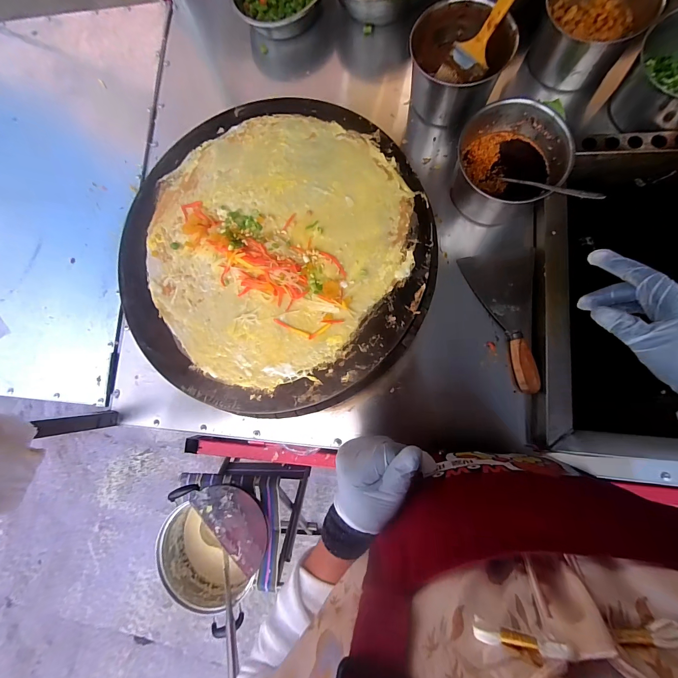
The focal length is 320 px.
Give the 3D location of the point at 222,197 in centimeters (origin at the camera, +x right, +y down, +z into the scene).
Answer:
(-16.3, -19.9, 44.9)

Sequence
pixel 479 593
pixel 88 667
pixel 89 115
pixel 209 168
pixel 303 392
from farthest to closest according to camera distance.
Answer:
pixel 88 667 → pixel 89 115 → pixel 209 168 → pixel 303 392 → pixel 479 593

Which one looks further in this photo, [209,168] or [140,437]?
[140,437]

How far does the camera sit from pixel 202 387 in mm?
430

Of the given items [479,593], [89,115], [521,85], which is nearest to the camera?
[479,593]

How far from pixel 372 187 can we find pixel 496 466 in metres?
0.352

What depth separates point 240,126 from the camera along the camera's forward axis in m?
0.456

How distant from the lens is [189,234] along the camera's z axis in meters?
0.447

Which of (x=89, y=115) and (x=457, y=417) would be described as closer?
(x=89, y=115)

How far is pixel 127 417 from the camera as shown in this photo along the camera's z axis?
57.4cm

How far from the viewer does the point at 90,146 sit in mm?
613

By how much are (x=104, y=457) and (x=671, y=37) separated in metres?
2.192

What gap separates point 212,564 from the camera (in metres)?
0.880

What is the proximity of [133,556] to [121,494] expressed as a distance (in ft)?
0.963

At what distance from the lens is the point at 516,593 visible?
0.587 ft

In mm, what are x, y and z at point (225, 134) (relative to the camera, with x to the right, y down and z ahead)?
(-163, -293, 458)

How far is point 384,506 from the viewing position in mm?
284

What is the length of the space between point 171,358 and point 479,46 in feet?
2.079

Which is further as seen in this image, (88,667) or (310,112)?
(88,667)

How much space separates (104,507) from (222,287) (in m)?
1.717

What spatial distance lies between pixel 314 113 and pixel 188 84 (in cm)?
42.1

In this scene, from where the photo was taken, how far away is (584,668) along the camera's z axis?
0.151 m

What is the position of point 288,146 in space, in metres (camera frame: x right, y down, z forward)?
(-0.069, -0.264, 0.440)
